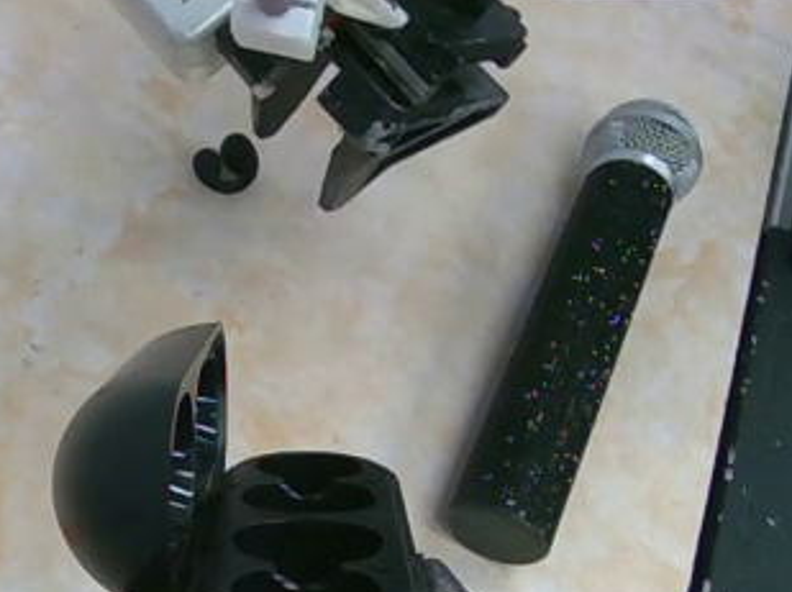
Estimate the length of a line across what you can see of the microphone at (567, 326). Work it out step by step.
True size ≈ 3.8 cm
Edge pixels: (528, 311), (619, 347)
Size in the image = sqrt((619 - 528)^2 + (347 - 311)^2) = 98 px
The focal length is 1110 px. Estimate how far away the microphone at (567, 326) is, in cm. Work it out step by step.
Depth = focal length * true size / size in the image = 1110 * 3.8 / 98 = 43.0 cm
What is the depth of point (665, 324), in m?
0.49
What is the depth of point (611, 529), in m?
0.44
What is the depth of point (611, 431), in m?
0.46
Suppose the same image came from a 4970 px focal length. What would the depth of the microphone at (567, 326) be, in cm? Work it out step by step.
Depth = focal length * true size / size in the image = 4970 * 3.8 / 98 = 192.7 cm
